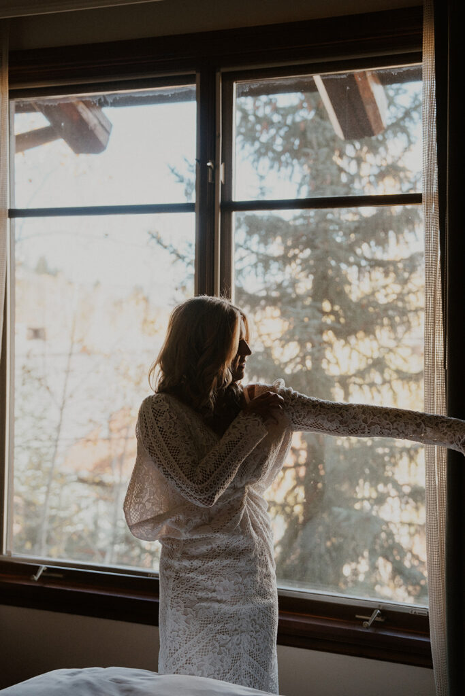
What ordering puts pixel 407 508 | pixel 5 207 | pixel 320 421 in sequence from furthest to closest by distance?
1. pixel 5 207
2. pixel 407 508
3. pixel 320 421

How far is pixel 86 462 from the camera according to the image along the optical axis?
2.78 meters

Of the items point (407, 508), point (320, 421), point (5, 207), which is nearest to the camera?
point (320, 421)

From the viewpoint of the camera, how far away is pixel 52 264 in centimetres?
285

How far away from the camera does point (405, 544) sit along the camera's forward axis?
7.63 feet

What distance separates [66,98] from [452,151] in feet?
5.66

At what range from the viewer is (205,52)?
8.33 ft

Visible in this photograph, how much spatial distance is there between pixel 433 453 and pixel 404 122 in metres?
1.24

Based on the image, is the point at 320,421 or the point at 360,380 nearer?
the point at 320,421

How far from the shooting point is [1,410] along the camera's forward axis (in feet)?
9.33

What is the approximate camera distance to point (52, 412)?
2.84 meters

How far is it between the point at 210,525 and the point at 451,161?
4.67 feet

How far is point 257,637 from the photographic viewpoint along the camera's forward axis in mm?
1780

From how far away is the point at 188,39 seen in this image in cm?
256

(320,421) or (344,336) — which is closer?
(320,421)

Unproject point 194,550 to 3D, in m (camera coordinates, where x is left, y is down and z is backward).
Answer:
(0.11, 0.58, -1.79)

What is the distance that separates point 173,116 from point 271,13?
0.56m

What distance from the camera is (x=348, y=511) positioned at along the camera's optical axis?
2391mm

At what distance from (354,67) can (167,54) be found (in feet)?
2.55

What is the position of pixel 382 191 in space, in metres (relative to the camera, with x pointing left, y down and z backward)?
(-0.58, -0.60, -2.38)

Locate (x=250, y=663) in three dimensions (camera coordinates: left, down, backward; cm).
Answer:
(-5, 90, -177)

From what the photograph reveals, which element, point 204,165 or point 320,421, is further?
point 204,165

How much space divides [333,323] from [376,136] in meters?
0.74
